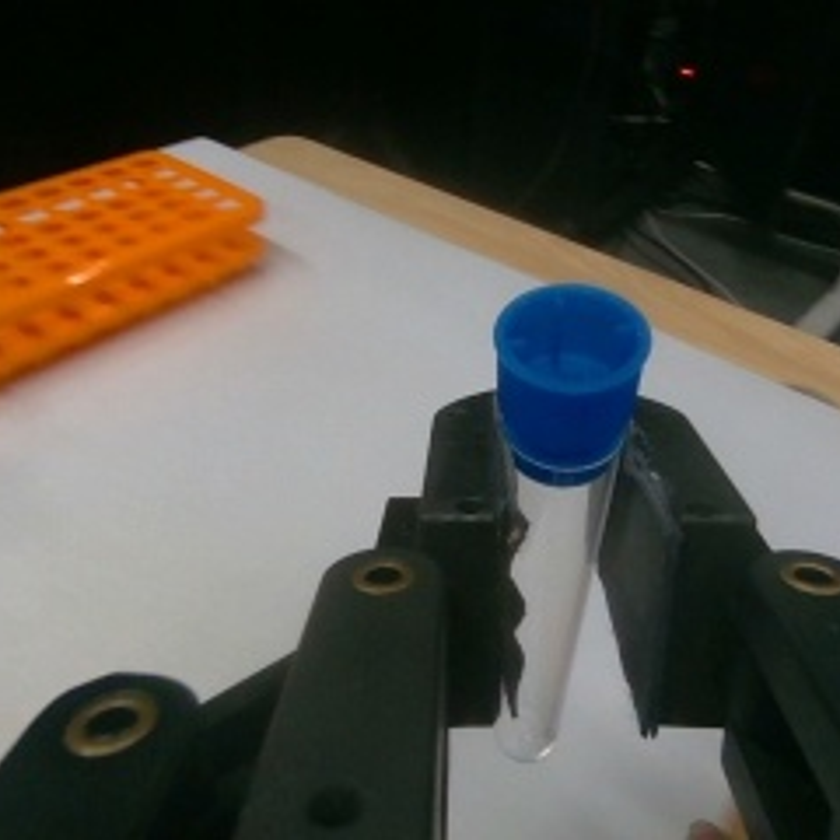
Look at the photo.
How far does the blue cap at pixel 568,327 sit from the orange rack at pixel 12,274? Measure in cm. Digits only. 41.7
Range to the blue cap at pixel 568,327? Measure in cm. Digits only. 7.3
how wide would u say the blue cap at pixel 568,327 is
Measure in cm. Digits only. 1.3
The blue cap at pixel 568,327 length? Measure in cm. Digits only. 2.0
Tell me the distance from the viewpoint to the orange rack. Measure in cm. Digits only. 39.8
